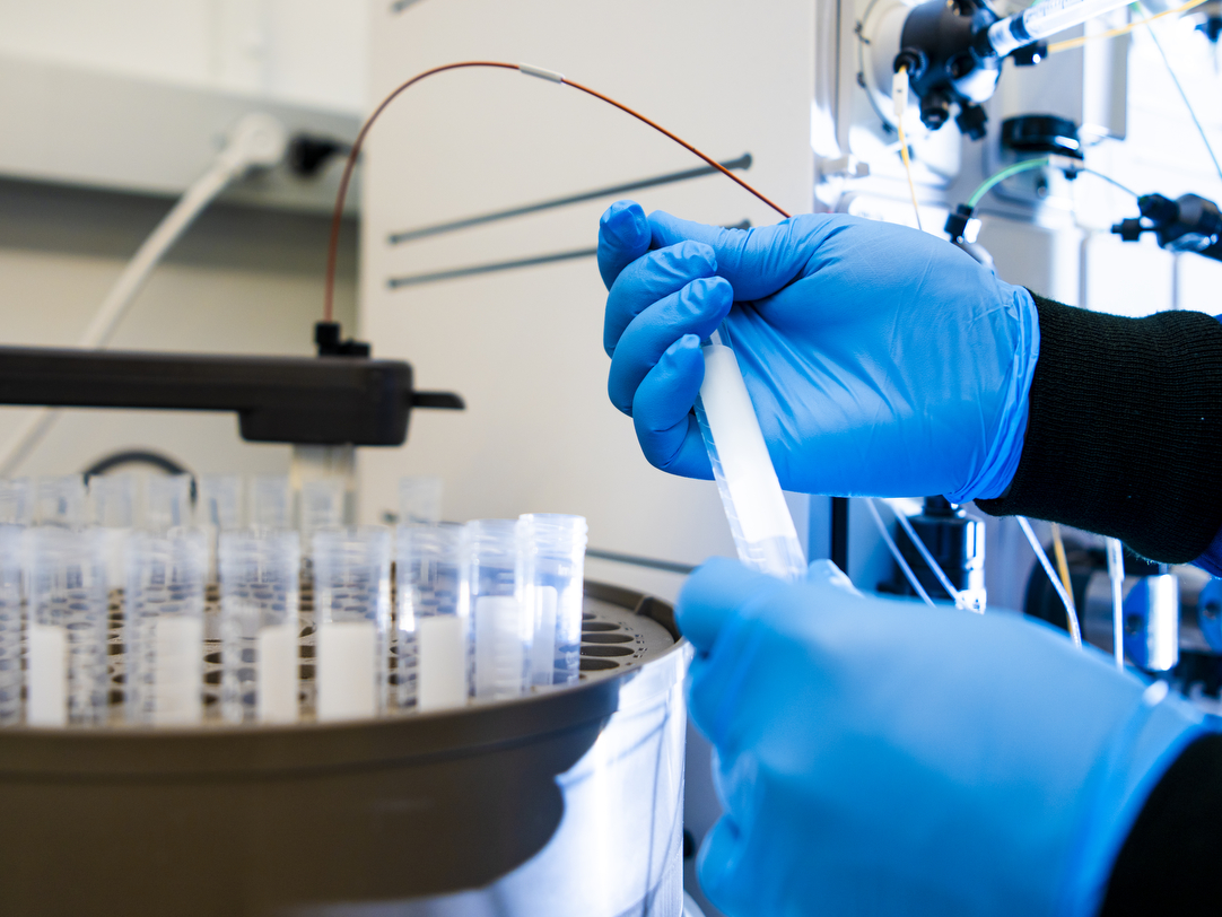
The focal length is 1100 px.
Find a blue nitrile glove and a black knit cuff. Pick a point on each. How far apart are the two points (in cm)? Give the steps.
Blue nitrile glove: pixel (909, 753), depth ~ 27.4 cm
Black knit cuff: pixel (1129, 429), depth ~ 38.4 cm
Difference in the image plane ~ 13.7 cm
Depth difference = 38.4 - 27.4 = 11.0 cm
Total distance = sqrt(difference in the image plane**2 + depth difference**2) = sqrt(13.7**2 + 11.0**2) = 17.6 cm
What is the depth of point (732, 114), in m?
0.452
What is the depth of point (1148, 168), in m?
0.541
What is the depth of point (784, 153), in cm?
42.7
